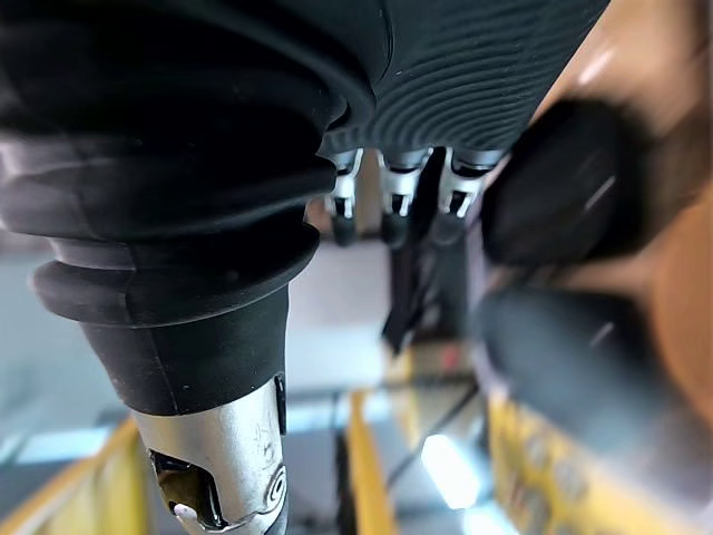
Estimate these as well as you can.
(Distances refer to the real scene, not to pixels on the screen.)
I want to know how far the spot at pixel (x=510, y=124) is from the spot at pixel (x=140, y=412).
110mm.

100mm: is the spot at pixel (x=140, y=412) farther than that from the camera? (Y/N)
N.

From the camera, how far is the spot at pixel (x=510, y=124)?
88mm.

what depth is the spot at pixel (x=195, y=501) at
75mm.

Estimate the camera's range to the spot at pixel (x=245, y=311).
64mm.

